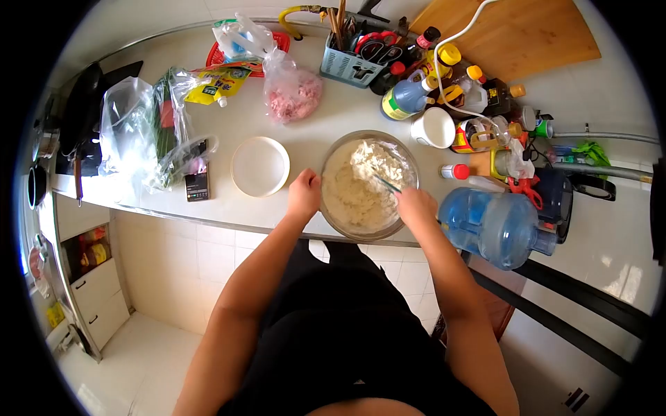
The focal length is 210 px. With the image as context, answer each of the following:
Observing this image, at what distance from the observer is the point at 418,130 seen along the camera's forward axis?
0.559m

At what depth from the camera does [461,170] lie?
0.514 m

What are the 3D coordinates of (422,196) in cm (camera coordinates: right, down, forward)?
(16.7, -3.4, 42.6)

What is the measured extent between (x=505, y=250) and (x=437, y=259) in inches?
8.06

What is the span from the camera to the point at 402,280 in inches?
62.98

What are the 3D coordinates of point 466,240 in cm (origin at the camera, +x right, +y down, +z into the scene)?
(38.8, 8.8, 58.2)

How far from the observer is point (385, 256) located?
4.937 ft

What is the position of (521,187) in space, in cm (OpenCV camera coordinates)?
(60.8, -8.4, 52.9)

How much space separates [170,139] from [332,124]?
437 mm

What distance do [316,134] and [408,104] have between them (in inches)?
9.32

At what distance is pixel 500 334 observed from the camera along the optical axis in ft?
7.685

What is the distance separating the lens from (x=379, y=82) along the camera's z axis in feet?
1.565

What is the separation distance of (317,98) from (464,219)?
53.3 cm

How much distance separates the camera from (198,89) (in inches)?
13.37

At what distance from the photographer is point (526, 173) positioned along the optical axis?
0.498m

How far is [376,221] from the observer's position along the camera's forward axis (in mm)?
539

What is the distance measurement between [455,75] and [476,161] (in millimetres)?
309

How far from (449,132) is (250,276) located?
577mm
